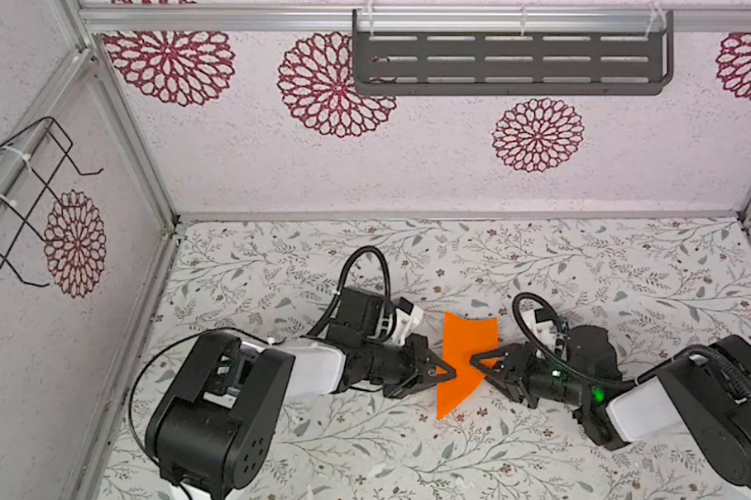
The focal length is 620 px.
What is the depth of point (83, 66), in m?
0.936
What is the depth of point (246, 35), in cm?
98.5
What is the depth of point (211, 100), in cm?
107.5
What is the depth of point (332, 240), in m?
1.209
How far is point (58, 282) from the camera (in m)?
0.931
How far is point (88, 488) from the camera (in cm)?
90.9
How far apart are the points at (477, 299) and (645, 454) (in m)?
0.380
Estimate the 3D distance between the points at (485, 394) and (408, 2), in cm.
61.8
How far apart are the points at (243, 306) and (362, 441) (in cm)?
34.3
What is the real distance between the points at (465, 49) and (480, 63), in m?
0.039
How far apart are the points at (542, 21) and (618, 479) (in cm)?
69.9
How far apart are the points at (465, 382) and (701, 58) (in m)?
0.670
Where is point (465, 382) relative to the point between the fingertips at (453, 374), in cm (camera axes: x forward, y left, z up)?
-1.1, -1.8, -1.0
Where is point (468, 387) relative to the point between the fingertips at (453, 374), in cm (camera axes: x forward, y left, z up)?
-1.1, -2.3, -1.7
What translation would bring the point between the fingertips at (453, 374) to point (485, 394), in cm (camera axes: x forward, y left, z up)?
1.1, -5.0, -3.3
